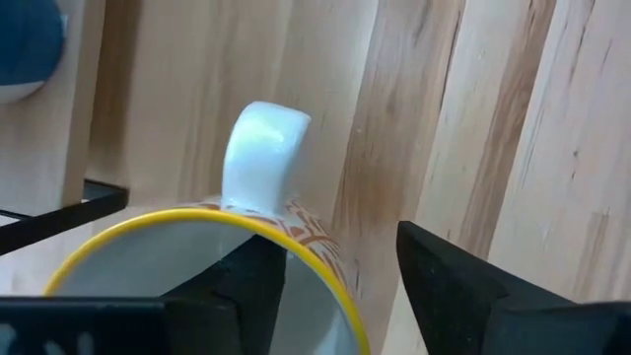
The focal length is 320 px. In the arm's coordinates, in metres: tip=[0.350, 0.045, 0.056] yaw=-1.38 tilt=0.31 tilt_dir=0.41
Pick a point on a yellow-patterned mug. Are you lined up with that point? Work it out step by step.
Yellow-patterned mug: at (154, 250)
Spot straight below the gripper: (347, 235)
Gap right in the image ≈ -0.055 m
Gap up in the image ≈ -0.001 m
Image right, in the arm's axes = (cos(yaw), sin(yaw)) = (cos(-1.38), sin(-1.38)) = (0.190, -0.982)
Image up, in the arm's axes = (-sin(yaw), cos(yaw)) = (0.982, 0.190)
Move = gap right × image right + gap up × image up = -0.055 × (0.190, -0.982) + (-0.001) × (0.982, 0.190) = (-0.011, 0.054) m
Target = tip + move = (0.350, 0.045) + (-0.011, 0.054) = (0.339, 0.099) m
Distance to move = √((-0.011)² + 0.054²) = 0.055 m
Lined up (within 0.02 m)? 0.055 ≥ 0.02, so no
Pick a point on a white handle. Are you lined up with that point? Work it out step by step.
White handle: at (270, 126)
Spot straight below the gripper: (347, 235)
Gap right in the image ≈ -0.020 m
Gap up in the image ≈ 0.033 m
Image right, in the arm's axes = (cos(yaw), sin(yaw)) = (cos(-1.38), sin(-1.38)) = (0.190, -0.982)
Image up, in the arm's axes = (-sin(yaw), cos(yaw)) = (0.982, 0.190)
Move = gap right × image right + gap up × image up = -0.020 × (0.190, -0.982) + 0.033 × (0.982, 0.190) = (0.029, 0.026) m
Target = tip + move = (0.350, 0.045) + (0.029, 0.026) = (0.379, 0.071) m
Distance to move = √(0.029² + 0.026²) = 0.039 m
Lined up (within 0.02 m)? 0.039 ≥ 0.02, so no
